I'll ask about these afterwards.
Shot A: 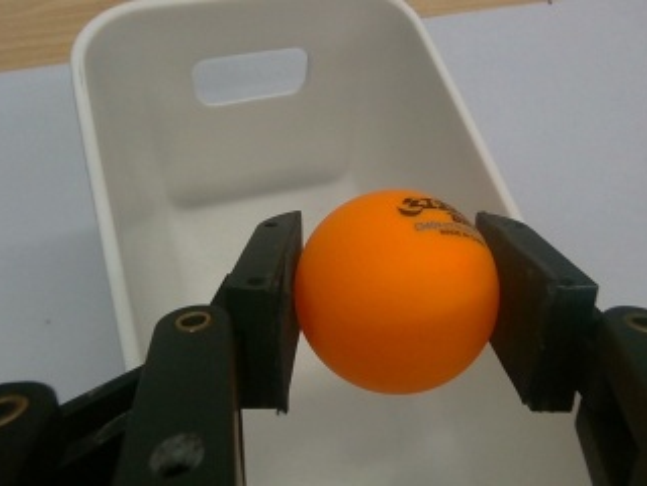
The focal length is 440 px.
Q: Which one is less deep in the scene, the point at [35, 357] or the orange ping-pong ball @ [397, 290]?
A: the orange ping-pong ball @ [397, 290]
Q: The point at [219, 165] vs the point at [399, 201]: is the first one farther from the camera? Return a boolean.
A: true
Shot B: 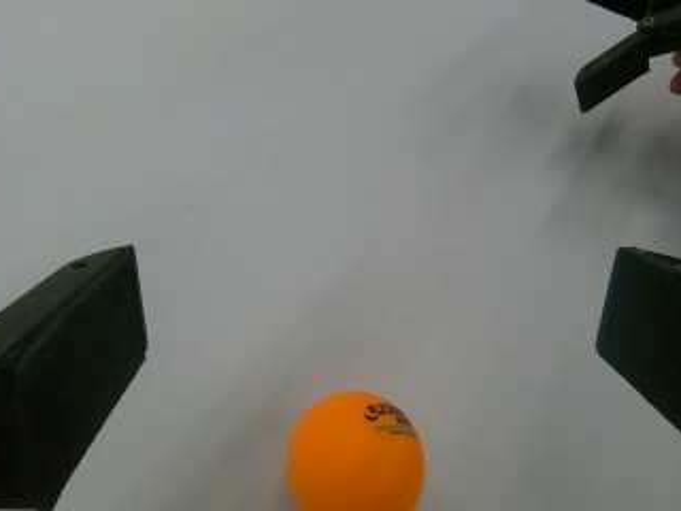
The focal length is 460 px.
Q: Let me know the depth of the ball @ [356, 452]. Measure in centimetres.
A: 12.1 centimeters
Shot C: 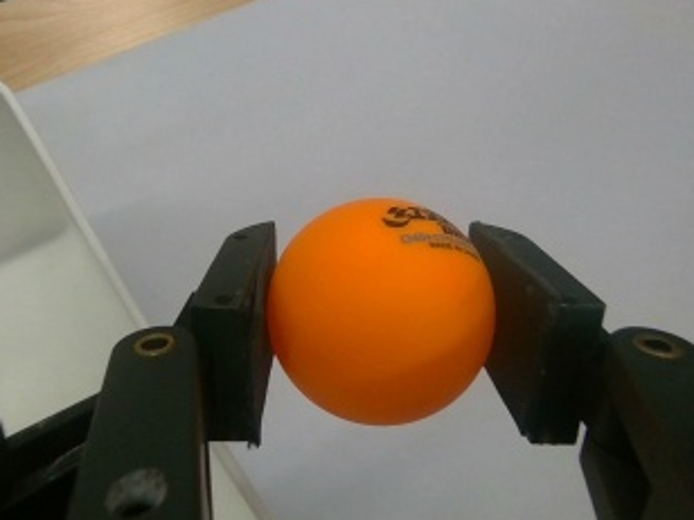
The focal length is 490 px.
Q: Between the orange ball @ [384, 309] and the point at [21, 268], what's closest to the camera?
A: the orange ball @ [384, 309]
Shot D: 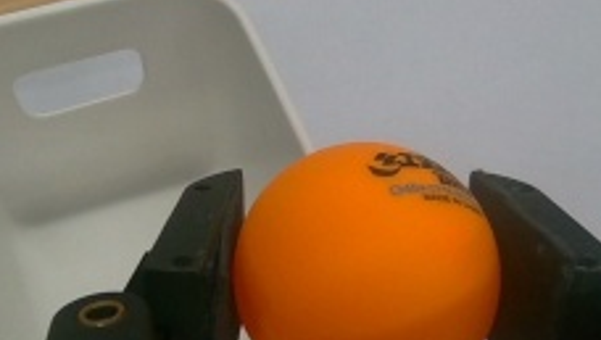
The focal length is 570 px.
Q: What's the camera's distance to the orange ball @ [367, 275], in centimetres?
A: 7.9 centimeters
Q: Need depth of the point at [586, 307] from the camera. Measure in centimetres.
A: 7.3 centimeters
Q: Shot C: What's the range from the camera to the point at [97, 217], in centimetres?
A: 25.5 centimeters
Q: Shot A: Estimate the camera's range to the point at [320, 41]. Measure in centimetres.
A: 15.4 centimeters
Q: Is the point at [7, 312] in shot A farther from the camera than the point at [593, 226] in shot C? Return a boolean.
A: false
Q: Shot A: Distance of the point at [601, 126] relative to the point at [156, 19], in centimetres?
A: 25.4 centimeters
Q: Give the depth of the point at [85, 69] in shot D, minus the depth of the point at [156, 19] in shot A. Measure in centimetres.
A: 15.0 centimeters
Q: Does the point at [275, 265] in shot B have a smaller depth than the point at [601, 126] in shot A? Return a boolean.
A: true
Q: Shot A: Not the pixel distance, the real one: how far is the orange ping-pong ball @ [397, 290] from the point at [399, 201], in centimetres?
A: 2.0 centimeters
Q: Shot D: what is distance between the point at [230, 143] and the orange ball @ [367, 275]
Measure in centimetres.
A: 15.9 centimeters
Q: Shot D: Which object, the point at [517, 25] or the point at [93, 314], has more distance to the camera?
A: the point at [517, 25]
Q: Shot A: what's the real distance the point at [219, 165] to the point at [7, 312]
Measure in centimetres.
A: 11.1 centimeters
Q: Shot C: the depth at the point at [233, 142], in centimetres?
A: 28.6 centimeters
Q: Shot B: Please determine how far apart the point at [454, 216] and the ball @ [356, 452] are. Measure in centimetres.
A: 14.3 centimeters
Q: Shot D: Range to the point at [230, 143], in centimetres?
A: 23.1 centimeters
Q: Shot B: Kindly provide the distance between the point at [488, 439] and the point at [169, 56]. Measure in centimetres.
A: 26.0 centimeters
